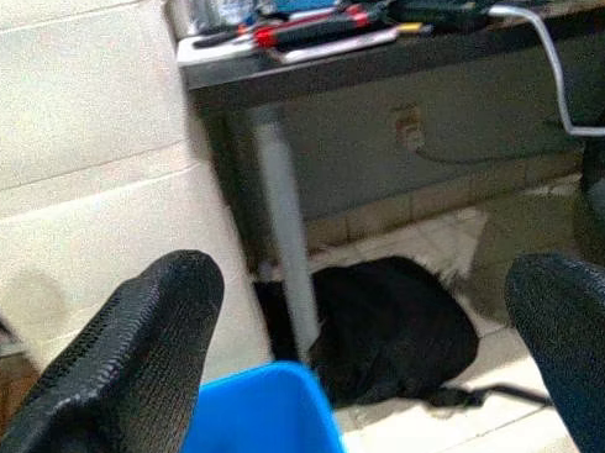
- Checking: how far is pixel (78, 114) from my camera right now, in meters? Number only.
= 0.522
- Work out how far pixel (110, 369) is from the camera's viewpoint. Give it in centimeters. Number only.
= 6.4
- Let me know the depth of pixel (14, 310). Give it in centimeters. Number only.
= 63.2
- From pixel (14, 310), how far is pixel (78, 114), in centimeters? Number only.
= 26.3
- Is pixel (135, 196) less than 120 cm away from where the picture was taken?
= Yes.
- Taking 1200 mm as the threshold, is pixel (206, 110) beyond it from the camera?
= No.
